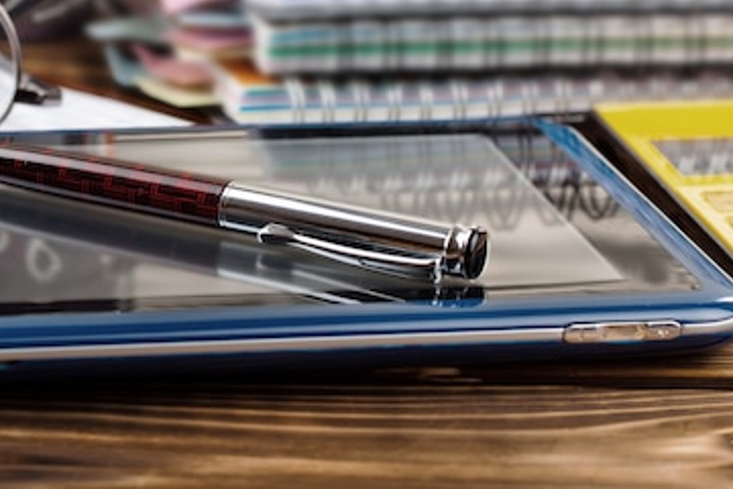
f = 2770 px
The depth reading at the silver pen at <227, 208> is 633 mm.
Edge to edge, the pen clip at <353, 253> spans 4 mm.
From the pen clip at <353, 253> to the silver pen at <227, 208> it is 33 mm.
